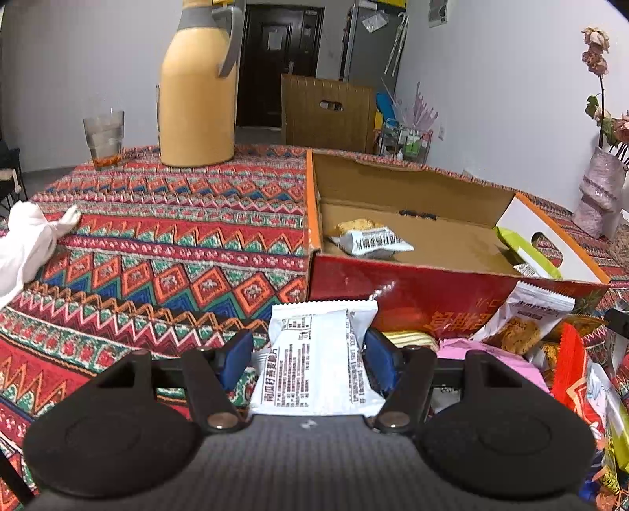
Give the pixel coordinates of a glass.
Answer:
(104, 138)

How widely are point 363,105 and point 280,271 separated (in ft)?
3.432

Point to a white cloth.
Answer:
[28,244]

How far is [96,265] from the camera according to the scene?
0.753ft

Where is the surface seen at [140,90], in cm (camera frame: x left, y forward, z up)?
(155.2, 201.9, 157.9)

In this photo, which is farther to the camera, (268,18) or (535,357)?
(268,18)

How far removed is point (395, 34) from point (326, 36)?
190.8 centimetres

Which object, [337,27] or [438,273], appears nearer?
[438,273]

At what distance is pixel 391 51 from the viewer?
7.592 feet

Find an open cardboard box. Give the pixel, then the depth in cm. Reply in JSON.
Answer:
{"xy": [413, 291], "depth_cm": 17.3}

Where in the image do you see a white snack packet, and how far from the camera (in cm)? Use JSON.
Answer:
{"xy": [319, 354], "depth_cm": 12.4}

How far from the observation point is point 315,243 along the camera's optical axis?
16.5 centimetres

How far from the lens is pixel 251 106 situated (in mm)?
4190

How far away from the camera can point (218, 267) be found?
9.84 inches

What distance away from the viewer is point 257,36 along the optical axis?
11.500 ft

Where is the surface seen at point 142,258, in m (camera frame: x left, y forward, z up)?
(0.160, 0.248, 0.004)

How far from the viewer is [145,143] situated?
91.83 inches

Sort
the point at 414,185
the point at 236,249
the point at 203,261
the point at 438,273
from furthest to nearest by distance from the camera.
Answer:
the point at 414,185 → the point at 236,249 → the point at 203,261 → the point at 438,273

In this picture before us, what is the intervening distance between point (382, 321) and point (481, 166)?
4.842 ft

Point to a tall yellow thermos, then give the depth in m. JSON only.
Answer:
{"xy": [197, 90], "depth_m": 0.388}

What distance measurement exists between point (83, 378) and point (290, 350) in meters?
0.146

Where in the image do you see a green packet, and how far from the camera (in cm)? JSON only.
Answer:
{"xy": [527, 252], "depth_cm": 28.7}

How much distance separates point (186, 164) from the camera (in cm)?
45.2
